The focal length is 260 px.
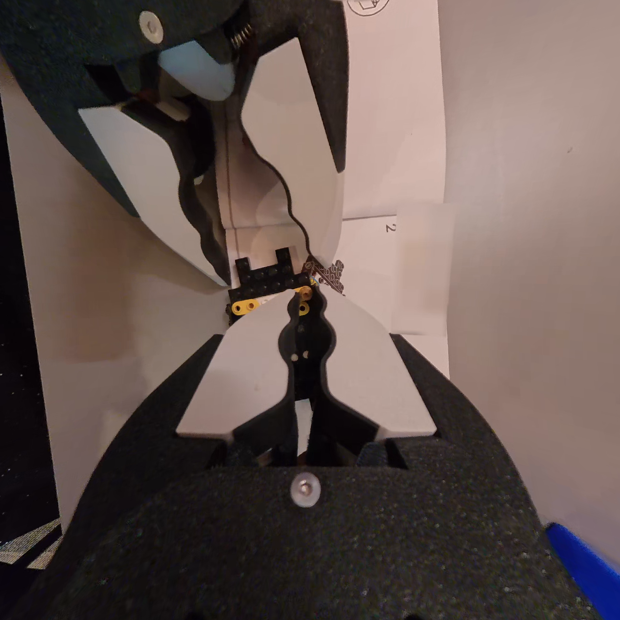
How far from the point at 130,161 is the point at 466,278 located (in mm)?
175

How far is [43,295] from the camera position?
171 millimetres

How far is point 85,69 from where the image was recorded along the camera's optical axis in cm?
8.0

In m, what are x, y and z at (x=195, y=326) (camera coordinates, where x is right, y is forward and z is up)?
(-0.074, 0.167, -0.010)

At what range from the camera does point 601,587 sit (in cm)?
12.6

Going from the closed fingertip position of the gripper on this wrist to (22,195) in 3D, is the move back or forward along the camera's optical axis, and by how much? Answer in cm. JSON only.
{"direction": "forward", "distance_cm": 2.3}

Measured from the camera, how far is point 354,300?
0.159 metres

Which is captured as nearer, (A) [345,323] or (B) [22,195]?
(A) [345,323]

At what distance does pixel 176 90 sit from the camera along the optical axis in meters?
0.121

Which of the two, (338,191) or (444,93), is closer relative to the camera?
(338,191)

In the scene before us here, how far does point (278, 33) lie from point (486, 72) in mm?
141

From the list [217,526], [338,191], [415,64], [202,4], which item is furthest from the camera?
[415,64]

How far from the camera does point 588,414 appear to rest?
155 millimetres

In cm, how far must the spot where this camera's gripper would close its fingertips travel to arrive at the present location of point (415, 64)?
14.3

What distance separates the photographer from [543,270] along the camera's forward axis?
15.1cm

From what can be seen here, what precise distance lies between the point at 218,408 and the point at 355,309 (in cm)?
6.4

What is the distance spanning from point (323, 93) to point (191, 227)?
0.250 feet

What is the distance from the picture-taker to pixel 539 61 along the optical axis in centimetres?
14.4

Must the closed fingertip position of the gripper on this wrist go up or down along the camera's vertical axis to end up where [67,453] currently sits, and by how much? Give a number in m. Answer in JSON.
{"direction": "down", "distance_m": 0.108}

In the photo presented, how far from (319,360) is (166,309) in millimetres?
104

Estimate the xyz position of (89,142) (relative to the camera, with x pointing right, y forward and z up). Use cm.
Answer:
(-8.0, 9.4, 6.1)

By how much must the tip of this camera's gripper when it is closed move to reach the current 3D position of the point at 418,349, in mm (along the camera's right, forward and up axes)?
(68, 15, -34)

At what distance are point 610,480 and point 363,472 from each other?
211 mm

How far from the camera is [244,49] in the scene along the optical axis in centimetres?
8.1

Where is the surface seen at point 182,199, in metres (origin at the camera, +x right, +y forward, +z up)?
(-0.056, 0.113, 0.048)

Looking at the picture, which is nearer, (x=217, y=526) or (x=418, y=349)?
(x=217, y=526)

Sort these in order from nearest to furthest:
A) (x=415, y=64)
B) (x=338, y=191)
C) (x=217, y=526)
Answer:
1. (x=217, y=526)
2. (x=338, y=191)
3. (x=415, y=64)
